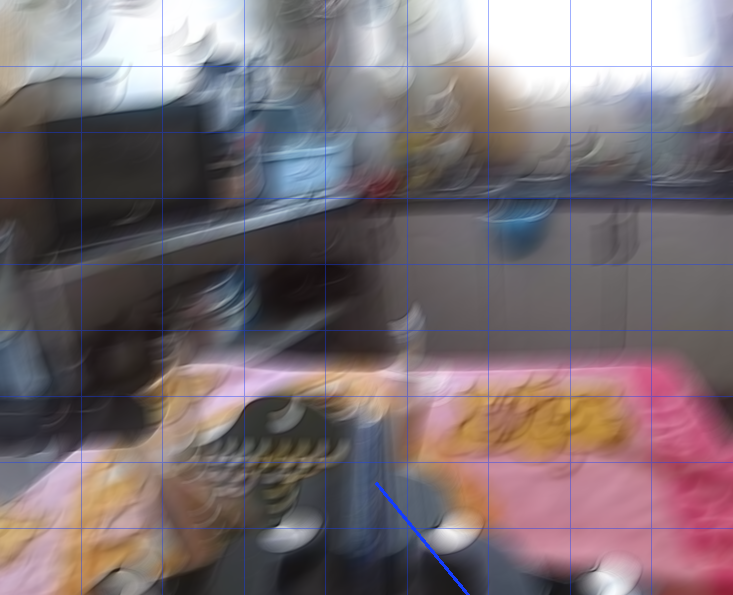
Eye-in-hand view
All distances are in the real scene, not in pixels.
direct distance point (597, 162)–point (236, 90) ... 1.24 metres
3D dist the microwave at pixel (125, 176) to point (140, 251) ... 0.16 metres
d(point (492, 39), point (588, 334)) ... 1.35 metres
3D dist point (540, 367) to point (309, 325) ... 0.90 metres
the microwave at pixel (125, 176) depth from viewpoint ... 0.90 metres
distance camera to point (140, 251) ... 0.97 metres
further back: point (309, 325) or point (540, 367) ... point (309, 325)
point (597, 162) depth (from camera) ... 1.65 metres
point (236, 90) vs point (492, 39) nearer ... point (236, 90)
